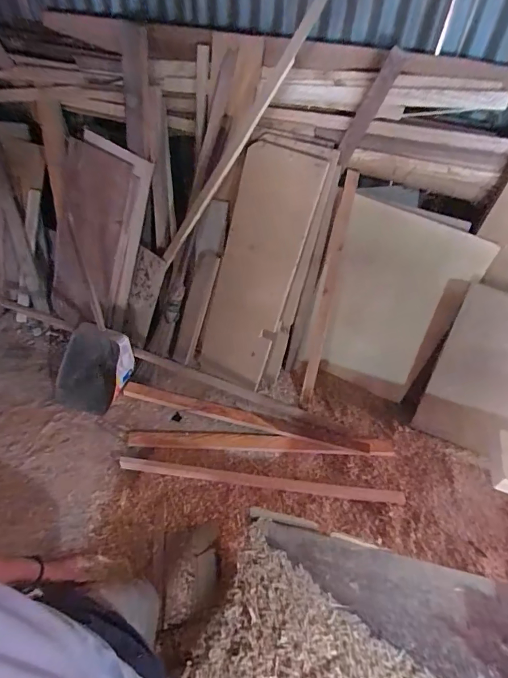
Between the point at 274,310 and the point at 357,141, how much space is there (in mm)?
677

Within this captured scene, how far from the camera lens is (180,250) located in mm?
1683

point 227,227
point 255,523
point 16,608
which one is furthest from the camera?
point 227,227

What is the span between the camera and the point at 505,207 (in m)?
1.251

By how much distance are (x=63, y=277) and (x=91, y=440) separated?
889 mm

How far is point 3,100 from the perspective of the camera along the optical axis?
6.061ft

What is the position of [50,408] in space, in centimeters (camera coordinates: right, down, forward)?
(-87.9, 30.1, 173.3)

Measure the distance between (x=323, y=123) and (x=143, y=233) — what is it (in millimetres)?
908

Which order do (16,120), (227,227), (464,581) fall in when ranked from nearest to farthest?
(464,581)
(227,227)
(16,120)

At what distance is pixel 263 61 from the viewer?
4.301ft

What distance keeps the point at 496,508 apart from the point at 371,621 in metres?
1.013

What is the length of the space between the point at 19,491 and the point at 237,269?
1209 mm

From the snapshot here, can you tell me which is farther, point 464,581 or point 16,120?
point 16,120

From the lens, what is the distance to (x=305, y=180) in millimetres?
1464

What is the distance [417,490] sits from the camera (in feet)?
5.175

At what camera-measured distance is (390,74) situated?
1.120 meters

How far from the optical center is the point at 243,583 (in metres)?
0.901

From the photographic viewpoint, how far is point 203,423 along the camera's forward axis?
168.1cm

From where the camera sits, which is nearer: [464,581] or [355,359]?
[464,581]

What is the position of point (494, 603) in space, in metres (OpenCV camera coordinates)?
(0.474, 0.522, 0.790)

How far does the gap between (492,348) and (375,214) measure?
2.076 feet

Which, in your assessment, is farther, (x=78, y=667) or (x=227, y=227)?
(x=227, y=227)

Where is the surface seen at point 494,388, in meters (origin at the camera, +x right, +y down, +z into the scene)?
(0.902, 0.184, 1.500)
